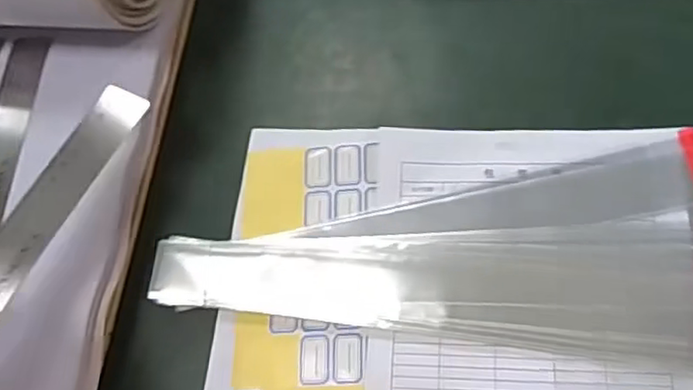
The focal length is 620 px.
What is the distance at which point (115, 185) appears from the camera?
0.43 meters

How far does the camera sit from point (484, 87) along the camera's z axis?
1.460 ft

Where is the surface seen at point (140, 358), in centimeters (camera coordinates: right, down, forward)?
(-13.5, 10.9, 42.8)

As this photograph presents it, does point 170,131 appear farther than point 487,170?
Yes

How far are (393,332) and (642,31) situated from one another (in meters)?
0.28

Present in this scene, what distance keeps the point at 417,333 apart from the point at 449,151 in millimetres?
129

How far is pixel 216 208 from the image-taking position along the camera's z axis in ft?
1.48

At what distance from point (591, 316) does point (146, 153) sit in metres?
0.33

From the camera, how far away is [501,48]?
0.45 metres

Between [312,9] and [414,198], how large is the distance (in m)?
0.19

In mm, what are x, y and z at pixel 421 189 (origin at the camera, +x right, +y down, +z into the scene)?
(53, -4, 429)

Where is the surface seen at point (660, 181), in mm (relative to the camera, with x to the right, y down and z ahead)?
(211, -9, 396)

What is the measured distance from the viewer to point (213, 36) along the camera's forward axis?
508 mm

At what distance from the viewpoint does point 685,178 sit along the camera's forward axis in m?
0.39

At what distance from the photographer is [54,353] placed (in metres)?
0.41

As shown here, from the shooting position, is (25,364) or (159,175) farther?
(159,175)

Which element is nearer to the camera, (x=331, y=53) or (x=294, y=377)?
(x=294, y=377)

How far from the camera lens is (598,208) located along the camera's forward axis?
39.8cm

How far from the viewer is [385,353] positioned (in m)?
0.40

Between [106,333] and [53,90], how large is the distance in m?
0.19

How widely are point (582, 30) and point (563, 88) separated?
49mm
